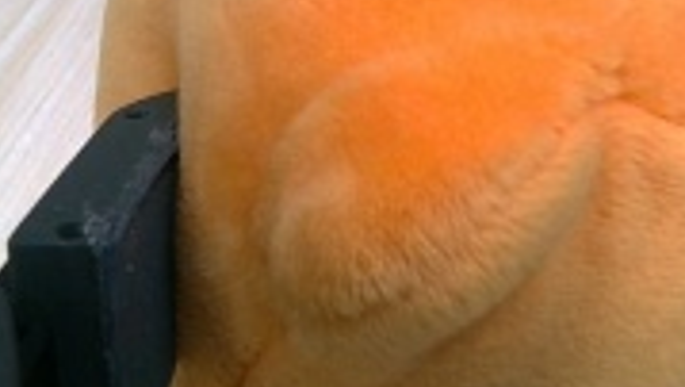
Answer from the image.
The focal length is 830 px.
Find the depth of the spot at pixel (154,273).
It's roughly 8.1 cm from the lens.
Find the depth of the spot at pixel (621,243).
It's roughly 7.0 cm from the lens.
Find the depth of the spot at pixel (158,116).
It's roughly 8.9 cm from the lens.
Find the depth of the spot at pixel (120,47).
It's roughly 9.8 cm from the lens.
